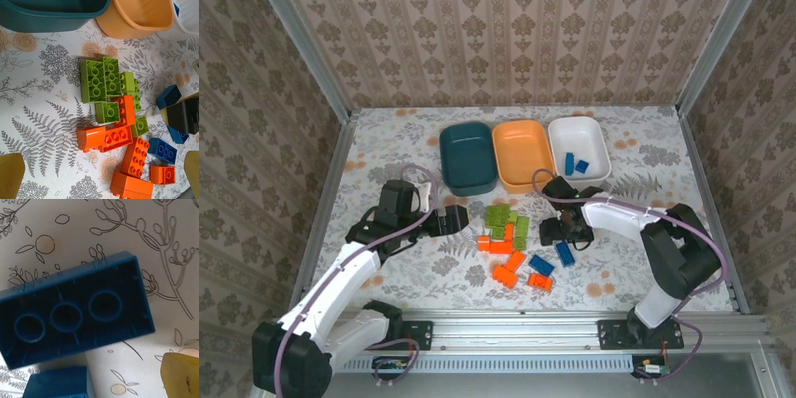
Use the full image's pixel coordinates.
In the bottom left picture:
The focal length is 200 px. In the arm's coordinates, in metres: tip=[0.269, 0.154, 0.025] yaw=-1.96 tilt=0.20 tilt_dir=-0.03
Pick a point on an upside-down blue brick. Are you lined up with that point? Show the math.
Upside-down blue brick: pixel (67, 313)
Going straight down, the gripper lands at: (78, 345)
Error right in the image: about -0.004 m
Error up in the image: about 0.024 m
Image right, in the arm's axes = (cos(yaw), sin(yaw)) = (cos(-1.96), sin(-1.96)) = (-0.379, -0.925)
Image up, in the arm's axes = (-sin(yaw), cos(yaw)) = (0.925, -0.379)
Move = error right * image right + error up * image up = -0.004 * (-0.379, -0.925) + 0.024 * (0.925, -0.379) = (0.024, -0.005) m
Goal = tip + move = (0.269, 0.154) + (0.024, -0.005) = (0.293, 0.149) m
Length of the move = sqrt(0.024^2 + (-0.005)^2) = 0.025 m
Lined up (within 0.02 m)? 0.025 >= 0.02, so no
